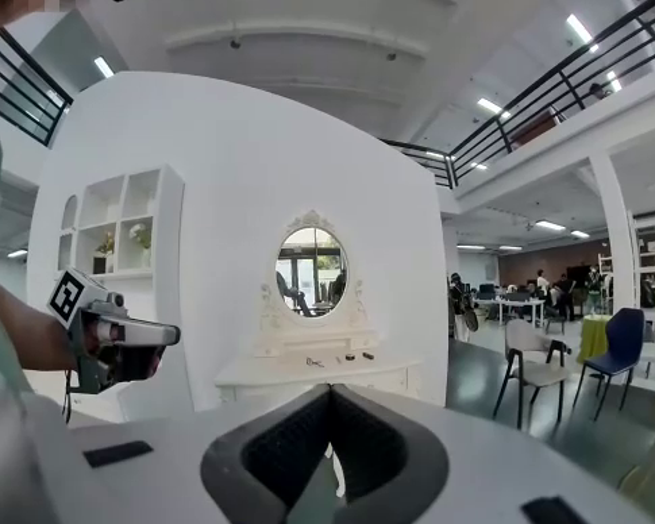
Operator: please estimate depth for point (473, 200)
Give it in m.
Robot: Its depth is about 2.86 metres.
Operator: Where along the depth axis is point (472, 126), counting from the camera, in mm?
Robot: Its depth is about 3957 millimetres.
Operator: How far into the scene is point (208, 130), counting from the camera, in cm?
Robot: Roughly 123 centimetres from the viewpoint.
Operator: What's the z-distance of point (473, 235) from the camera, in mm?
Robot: It's about 4420 millimetres away.
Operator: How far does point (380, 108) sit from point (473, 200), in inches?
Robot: Approximately 110 inches.
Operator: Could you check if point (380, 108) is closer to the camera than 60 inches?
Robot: No
